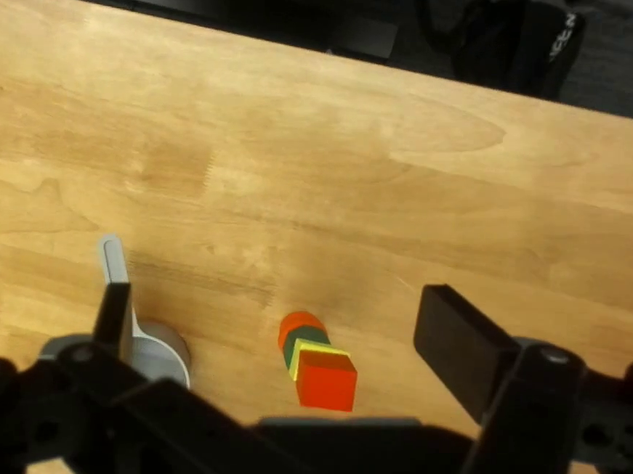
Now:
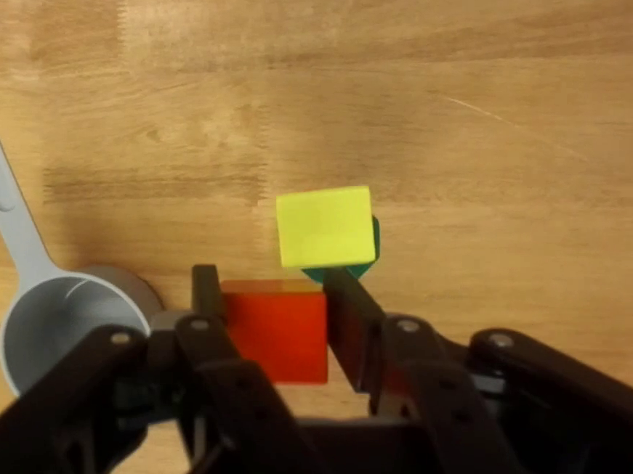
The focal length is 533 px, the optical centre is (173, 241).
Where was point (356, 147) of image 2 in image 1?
[334, 290]
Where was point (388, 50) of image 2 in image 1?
[367, 238]
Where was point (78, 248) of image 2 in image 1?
[141, 307]
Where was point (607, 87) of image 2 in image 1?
[483, 294]
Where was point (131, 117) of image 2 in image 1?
[198, 233]
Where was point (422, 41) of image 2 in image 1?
[388, 239]
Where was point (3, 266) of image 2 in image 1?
[85, 305]
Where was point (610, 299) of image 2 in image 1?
[455, 412]
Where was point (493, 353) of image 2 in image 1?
on the gripper
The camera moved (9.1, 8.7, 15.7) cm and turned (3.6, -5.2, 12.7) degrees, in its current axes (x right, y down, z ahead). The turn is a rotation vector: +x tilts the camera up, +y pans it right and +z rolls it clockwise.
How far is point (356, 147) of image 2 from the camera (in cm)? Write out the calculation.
In image 1: (334, 290)
Lens distortion: small
Corrected for the turn = (334, 290) rotated by (-3.6, 5.2, -12.7) degrees = (400, 282)
Shift in y = 282 - 147 = 135 px
Pixels from centre = 282 - 241 = 41 px
Depth = (focal length * move down - pixels from centre * move ahead) / shift = (533 * 8.7 - 41 * 15.7) / 135 = (4637.1 - 643.7) / 135 = 3993.4 / 135 = 29.6 cm
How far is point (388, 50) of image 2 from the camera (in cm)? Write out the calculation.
In image 1: (367, 238)
Lens distortion: small
Corrected for the turn = (367, 238) rotated by (-3.6, 5.2, -12.7) degrees = (421, 222)
Shift in y = 222 - 50 = 172 px
Pixels from centre = 222 - 241 = -19 px
Depth = (focal length * move down - pixels from centre * move ahead) / shift = (533 * 8.7 - (-19) * 15.7) / 172 = (4637.1 - (-298.3)) / 172 = 4935.4 / 172 = 28.7 cm
